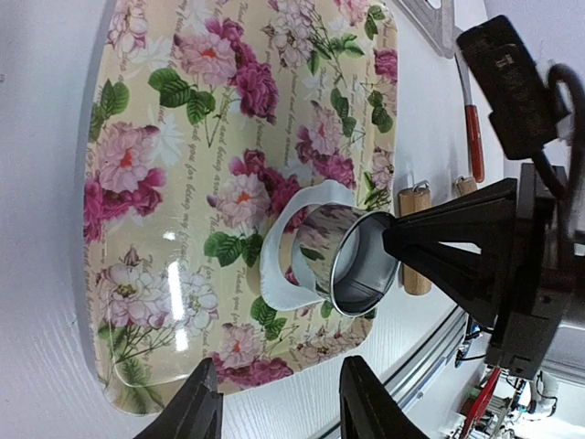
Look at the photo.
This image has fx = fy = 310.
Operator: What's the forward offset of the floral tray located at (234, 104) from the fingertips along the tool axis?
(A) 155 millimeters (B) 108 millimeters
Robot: B
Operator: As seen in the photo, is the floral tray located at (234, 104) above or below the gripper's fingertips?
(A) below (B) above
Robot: B
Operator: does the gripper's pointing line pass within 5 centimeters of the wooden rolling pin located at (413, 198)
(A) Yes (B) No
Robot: B
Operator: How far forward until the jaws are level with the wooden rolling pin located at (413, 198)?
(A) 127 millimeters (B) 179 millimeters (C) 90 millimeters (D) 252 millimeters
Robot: B
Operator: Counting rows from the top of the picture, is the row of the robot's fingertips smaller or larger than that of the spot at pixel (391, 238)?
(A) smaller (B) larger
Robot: B
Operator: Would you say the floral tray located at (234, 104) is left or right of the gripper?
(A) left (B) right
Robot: A
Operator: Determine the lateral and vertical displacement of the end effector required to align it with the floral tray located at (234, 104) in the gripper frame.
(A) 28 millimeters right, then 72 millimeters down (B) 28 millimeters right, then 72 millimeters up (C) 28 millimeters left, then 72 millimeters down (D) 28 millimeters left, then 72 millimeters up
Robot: D
